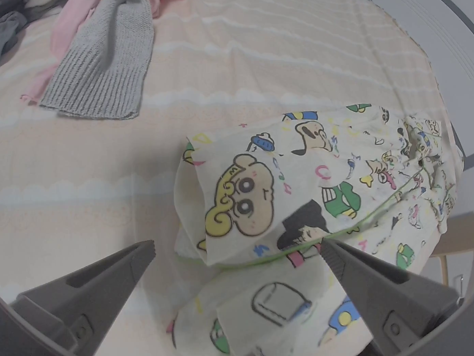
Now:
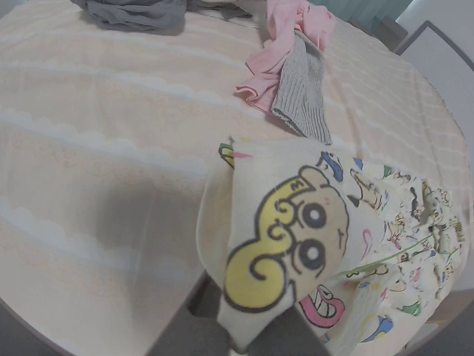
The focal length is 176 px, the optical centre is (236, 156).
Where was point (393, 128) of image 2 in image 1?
[309, 55]
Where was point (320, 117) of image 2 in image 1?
[136, 78]
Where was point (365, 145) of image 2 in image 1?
[230, 89]
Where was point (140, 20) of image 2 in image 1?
out of view
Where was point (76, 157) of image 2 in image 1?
out of view
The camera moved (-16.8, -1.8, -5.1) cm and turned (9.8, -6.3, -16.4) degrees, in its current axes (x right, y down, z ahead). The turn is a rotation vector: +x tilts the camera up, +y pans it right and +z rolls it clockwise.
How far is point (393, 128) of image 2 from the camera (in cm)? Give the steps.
Same point in image 1: (309, 55)
Lens distortion: too large to triangulate
Depth by eye ≈ 31.2 cm
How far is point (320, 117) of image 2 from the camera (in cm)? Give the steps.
Same point in image 1: (136, 78)
Lens distortion: too large to triangulate
Depth by eye ≈ 21.8 cm
